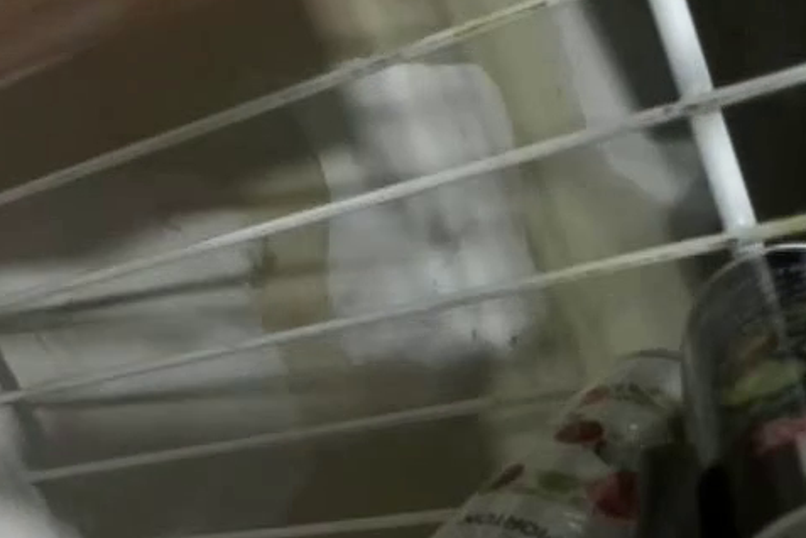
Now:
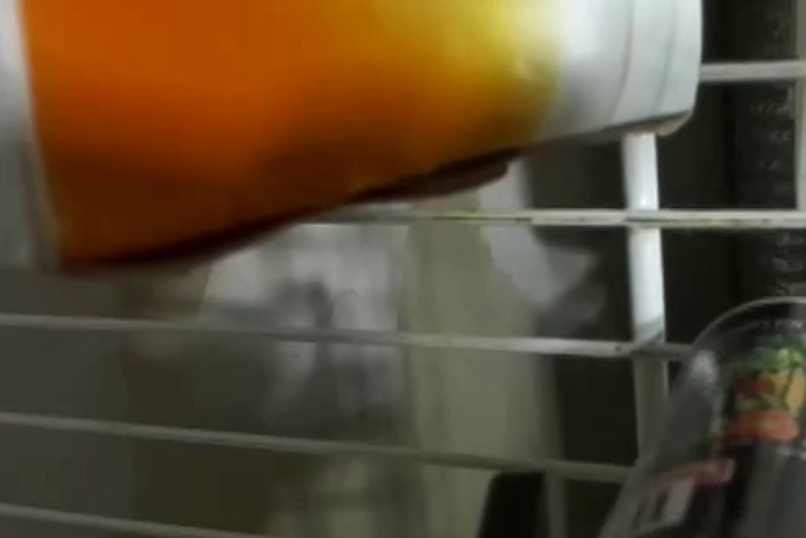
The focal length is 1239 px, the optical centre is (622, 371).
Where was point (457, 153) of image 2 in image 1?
out of view
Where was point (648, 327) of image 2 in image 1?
[692, 79]
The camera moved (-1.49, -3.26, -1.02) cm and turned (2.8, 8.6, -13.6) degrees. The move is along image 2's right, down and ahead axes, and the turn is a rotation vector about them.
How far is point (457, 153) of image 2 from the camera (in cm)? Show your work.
In image 1: out of view, so can't triangulate
Depth by eye: about 14.2 cm
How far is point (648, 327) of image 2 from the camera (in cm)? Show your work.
In image 1: (692, 79)
Lens distortion: small
Without the rotation = (692, 79) rotated by (-2.8, -8.6, 13.6) degrees = (567, 145)
Disparity in y = 145 - 327 = -182 px
Pixels from centre = 145 - 371 = -226 px
Depth = (focal length * move down - pixels from centre * move ahead) / disparity = (1239 * (-3.26) - (-226) * (-1.02)) / (-182) = (-4039.14 - 230.52) / (-182) = -4269.66 / (-182) = 23.5 cm
